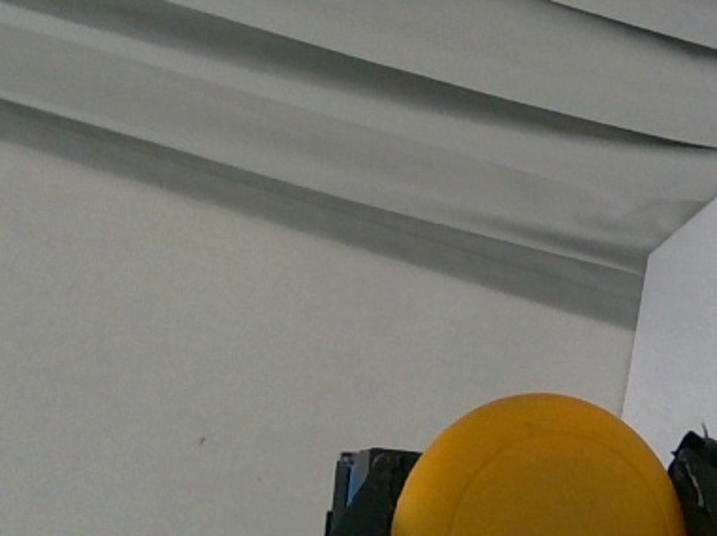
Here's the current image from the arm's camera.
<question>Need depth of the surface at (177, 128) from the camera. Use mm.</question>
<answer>Close to 797 mm.</answer>
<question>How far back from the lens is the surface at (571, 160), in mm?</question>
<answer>The camera is 667 mm from the surface at (571, 160).</answer>
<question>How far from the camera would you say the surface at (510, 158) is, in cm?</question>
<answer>Estimated at 68.2 cm.</answer>
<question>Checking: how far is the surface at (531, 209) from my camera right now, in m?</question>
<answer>Close to 0.796 m.</answer>
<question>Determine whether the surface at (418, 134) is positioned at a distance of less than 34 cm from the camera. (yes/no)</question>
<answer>no</answer>
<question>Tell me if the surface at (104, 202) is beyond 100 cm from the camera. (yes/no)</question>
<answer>no</answer>
